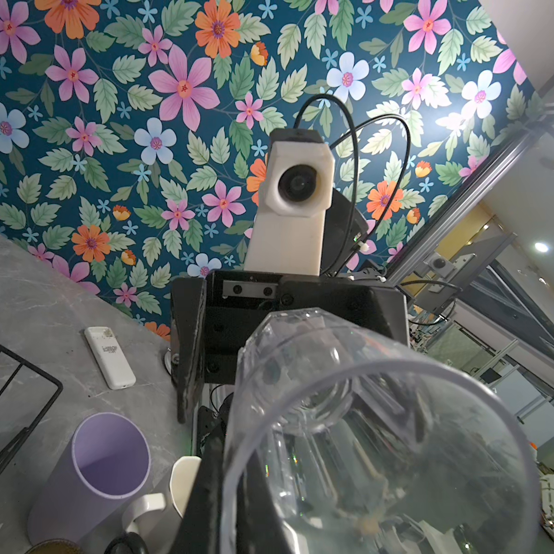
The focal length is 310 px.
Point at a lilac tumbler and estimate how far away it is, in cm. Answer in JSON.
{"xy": [101, 472], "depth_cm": 36.6}
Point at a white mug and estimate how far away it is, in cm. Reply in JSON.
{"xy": [153, 514], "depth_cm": 33.3}
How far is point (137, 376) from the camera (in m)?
0.609
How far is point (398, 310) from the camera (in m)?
0.171
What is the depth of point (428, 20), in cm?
61.2
